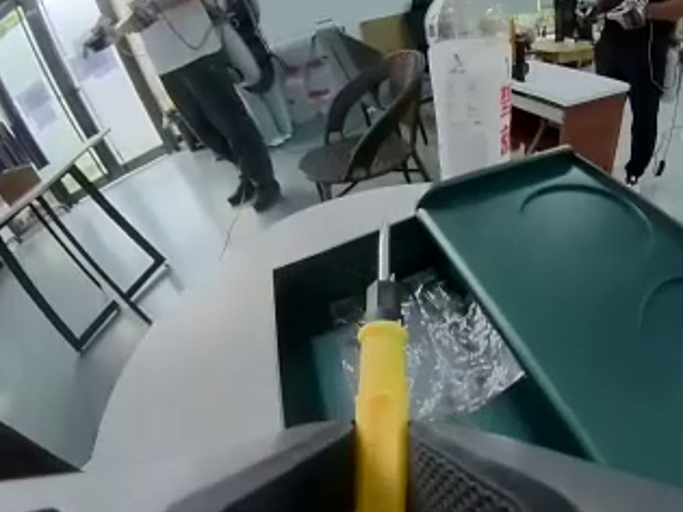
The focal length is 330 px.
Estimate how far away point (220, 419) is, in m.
0.222
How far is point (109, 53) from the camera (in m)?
2.632
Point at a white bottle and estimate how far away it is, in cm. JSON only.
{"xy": [465, 68], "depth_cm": 21.2}
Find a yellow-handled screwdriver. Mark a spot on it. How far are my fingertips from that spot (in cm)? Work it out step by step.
Where the fingertips would meet: pixel (366, 419), depth ≈ 10.7 cm
Yellow-handled screwdriver: pixel (380, 456), depth ≈ 9.5 cm
Forward = object depth − fingertip depth = 9.5 − 10.7 = -1.2 cm
Right of the fingertips ≈ 0.5 cm
Down from the fingertips ≈ 0.7 cm
Distance = √(forward² + right² + down²) = √((-1.2)² + 0.5² + 0.7²) = 1.5 cm
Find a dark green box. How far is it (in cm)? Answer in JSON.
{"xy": [653, 302], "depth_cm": 14.3}
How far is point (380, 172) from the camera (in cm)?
105.8
